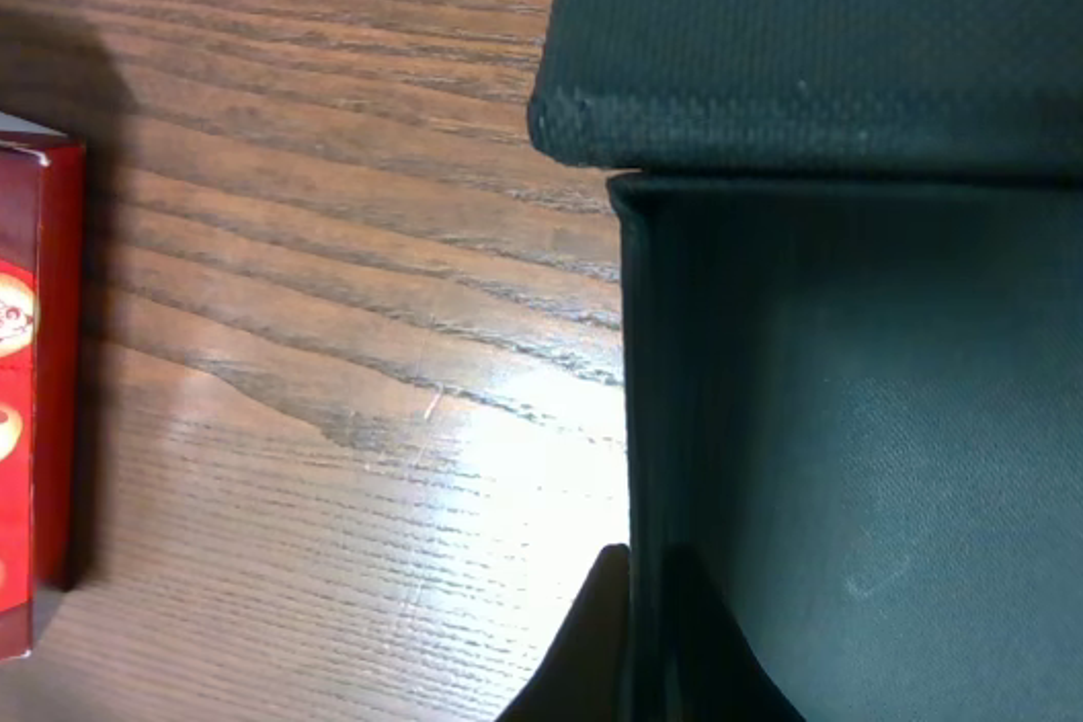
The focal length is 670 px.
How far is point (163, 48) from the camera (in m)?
0.155
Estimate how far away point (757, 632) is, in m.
0.154
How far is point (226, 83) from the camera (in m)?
0.154
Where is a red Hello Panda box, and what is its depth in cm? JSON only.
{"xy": [25, 374], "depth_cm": 15.7}
